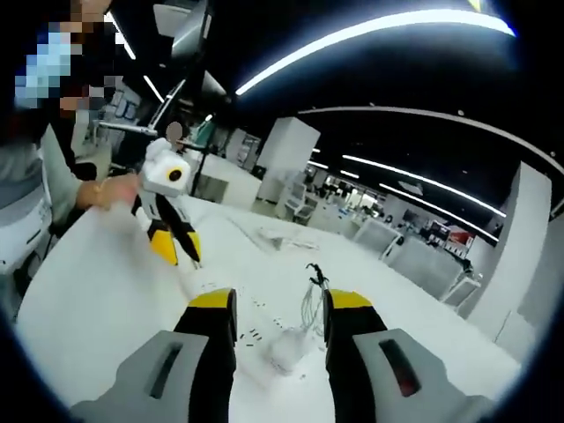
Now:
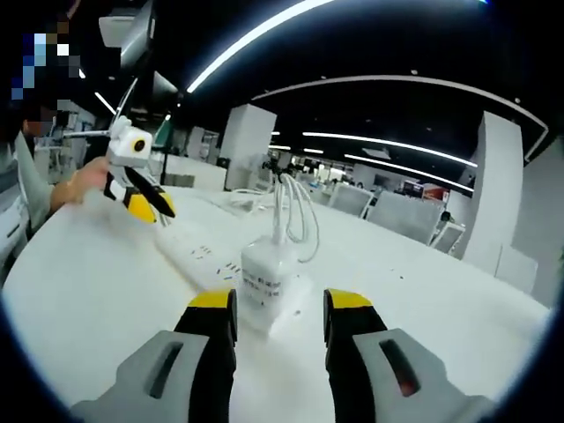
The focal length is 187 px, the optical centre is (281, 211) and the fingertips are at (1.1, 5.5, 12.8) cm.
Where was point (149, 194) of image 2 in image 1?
[177, 229]
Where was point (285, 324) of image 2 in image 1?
[290, 388]
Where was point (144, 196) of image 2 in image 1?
[170, 231]
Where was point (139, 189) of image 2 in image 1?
[166, 224]
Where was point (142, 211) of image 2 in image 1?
[165, 249]
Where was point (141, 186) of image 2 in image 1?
[169, 219]
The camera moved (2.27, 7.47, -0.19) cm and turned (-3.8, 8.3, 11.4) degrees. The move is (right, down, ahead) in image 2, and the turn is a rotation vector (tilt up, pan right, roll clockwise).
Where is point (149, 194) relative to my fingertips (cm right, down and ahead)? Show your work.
Match in image 1: (177, 229)
Lens distortion: too large to triangulate
Depth ≈ 23.1 cm
Right of the camera ≈ -19.9 cm
Down from the camera ≈ -2.6 cm
From the fingertips = (right, down, depth) - fingertips = (-19.9, -2.6, 23.1) - (1.1, 5.5, 12.8) = (-21.0, -8.1, 10.3) cm
Would the fingertips close on that exact spot? no
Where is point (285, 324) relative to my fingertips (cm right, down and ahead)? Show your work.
Match in image 1: (290, 388)
Lens distortion: too large to triangulate
Depth ≈ 16.2 cm
Right of the camera ≈ 0.4 cm
Down from the camera ≈ 11.4 cm
From the fingertips = (right, down, depth) - fingertips = (0.4, 11.4, 16.2) - (1.1, 5.5, 12.8) = (-0.7, 5.9, 3.4) cm
Would the fingertips close on that exact spot? no
